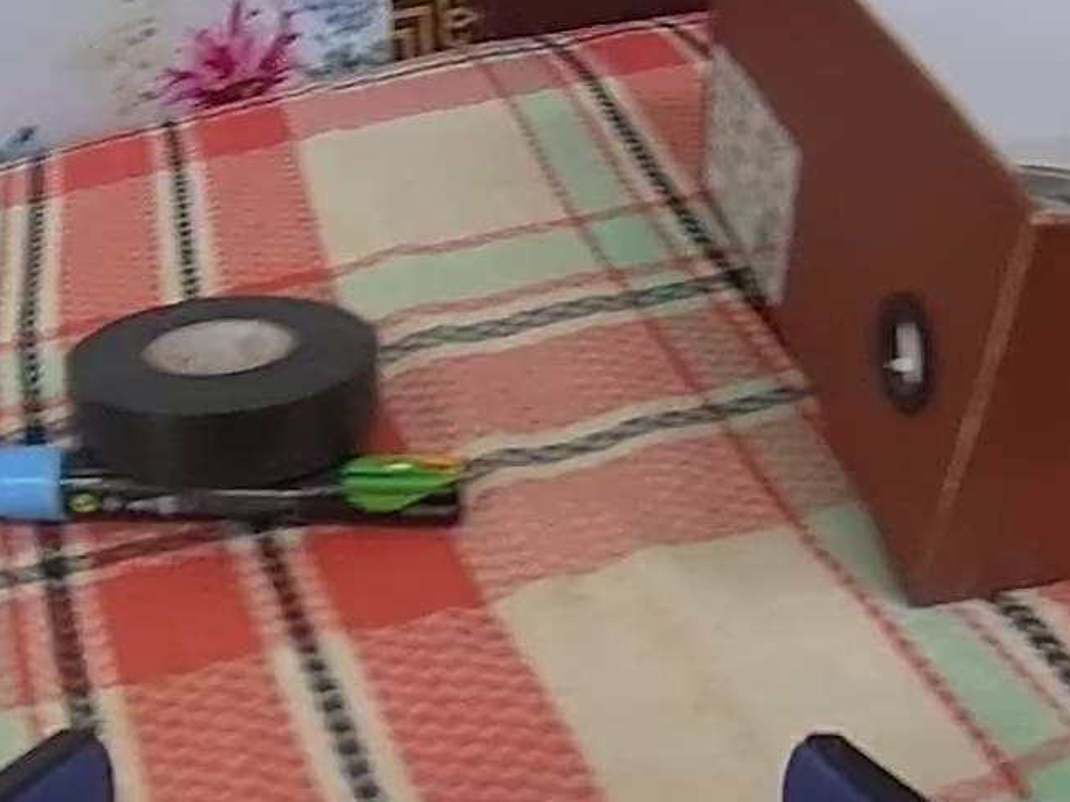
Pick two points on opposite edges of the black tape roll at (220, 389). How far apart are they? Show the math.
Actual size ≈ 6.9 cm
Edge pixels: (72, 398), (376, 384)
Apparent size = sqrt((376 - 72)^2 + (398 - 384)^2) = 304 px
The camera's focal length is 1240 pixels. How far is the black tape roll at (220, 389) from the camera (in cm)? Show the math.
Distance from the camera = focal length * actual size / apparent size = 1240 * 6.9 / 304 = 28.1 cm
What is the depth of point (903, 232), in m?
0.235
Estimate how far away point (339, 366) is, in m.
0.277
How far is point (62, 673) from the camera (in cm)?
24.7
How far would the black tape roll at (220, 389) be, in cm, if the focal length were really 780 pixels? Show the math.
Distance from the camera = focal length * actual size / apparent size = 780 * 6.9 / 304 = 17.7 cm
